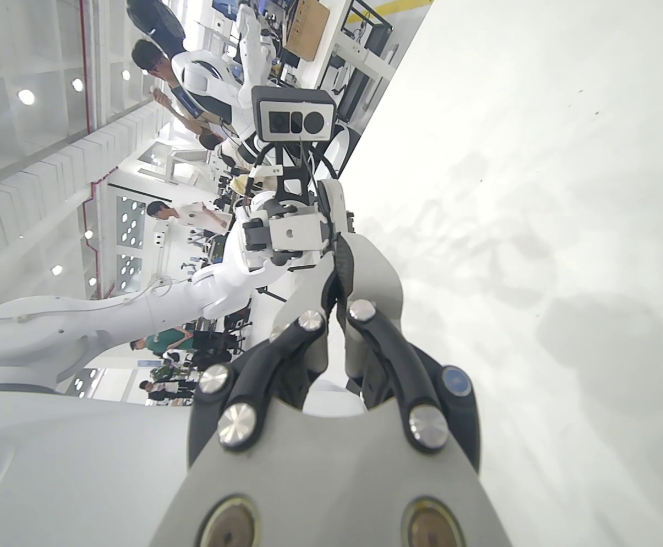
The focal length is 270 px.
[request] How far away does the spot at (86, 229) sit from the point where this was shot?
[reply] 484.5 centimetres
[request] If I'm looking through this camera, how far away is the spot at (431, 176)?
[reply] 31.0 centimetres
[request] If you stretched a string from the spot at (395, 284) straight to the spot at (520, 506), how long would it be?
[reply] 20.5 centimetres
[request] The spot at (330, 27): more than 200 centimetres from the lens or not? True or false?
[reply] false
